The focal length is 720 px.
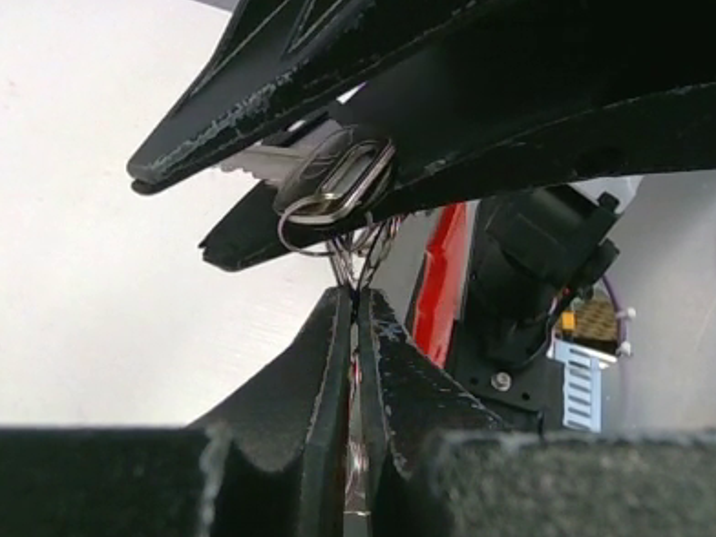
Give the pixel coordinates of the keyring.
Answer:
(362, 249)

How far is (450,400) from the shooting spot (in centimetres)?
8.8

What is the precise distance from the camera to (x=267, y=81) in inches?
4.87

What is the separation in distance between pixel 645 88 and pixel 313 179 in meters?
0.063

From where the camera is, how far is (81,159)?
57.8cm

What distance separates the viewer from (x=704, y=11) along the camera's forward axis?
4.74 inches

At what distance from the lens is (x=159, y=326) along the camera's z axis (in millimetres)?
510

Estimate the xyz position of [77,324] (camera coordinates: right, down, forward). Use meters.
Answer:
(-0.193, 0.038, 0.497)

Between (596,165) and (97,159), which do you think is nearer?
(596,165)

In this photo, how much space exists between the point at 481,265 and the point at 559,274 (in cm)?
9.8

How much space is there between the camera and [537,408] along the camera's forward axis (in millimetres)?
528

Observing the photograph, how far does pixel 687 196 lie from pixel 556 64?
64.7 centimetres

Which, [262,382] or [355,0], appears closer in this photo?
[262,382]

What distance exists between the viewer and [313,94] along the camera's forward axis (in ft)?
0.404

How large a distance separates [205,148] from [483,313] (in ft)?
1.468

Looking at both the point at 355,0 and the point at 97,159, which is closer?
the point at 355,0

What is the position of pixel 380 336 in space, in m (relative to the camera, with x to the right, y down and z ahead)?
(0.004, 0.011, 0.113)

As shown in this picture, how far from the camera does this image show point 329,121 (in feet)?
0.509
